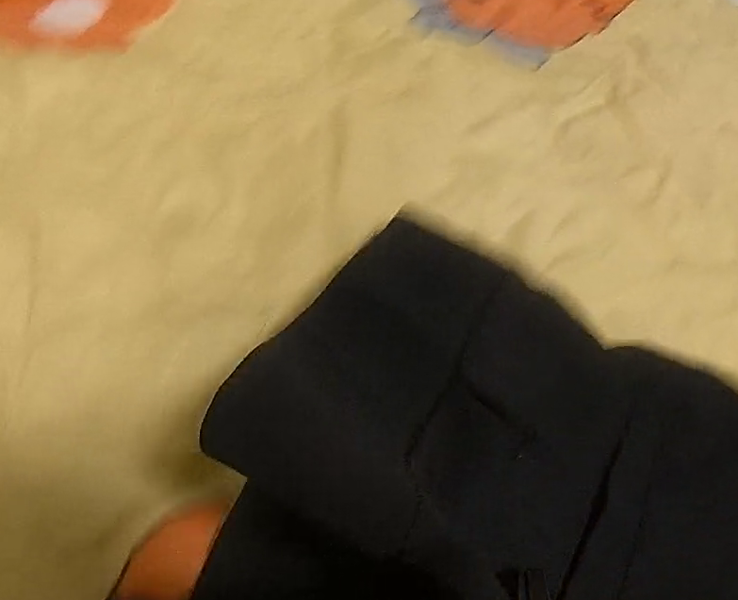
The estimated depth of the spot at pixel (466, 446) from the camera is 201 mm.
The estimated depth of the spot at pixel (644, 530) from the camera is 197 mm.
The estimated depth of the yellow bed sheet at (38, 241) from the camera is 229 mm.
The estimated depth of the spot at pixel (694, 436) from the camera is 221 mm.
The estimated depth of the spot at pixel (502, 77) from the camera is 356 mm.
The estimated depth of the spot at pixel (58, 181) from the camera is 247 mm.
